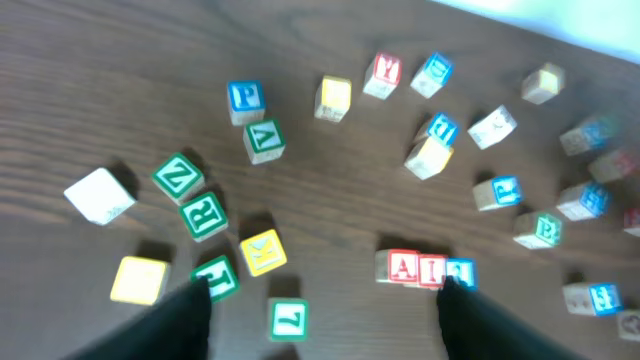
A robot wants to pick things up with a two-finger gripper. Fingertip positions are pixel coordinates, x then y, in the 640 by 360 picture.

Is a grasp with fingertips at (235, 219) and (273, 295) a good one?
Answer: No

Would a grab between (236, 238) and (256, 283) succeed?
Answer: Yes

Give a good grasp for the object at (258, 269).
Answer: [[257, 227], [269, 279]]

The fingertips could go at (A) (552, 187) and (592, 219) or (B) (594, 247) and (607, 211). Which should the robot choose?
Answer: A

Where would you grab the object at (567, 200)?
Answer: [[552, 182], [594, 221]]

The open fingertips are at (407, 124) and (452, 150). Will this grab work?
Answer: Yes

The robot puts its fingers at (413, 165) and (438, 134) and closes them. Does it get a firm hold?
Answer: No

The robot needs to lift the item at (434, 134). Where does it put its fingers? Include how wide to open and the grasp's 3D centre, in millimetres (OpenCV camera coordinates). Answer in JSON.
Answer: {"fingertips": [[399, 124], [453, 173]], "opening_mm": 83, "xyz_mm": [116, -35, 365]}

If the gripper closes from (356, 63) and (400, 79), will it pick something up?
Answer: Yes

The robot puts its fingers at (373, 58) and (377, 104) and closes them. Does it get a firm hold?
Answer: Yes

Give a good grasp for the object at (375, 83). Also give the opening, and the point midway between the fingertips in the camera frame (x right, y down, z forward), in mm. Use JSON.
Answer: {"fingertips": [[356, 73], [398, 89]], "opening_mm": 54, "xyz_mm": [62, -113, 370]}

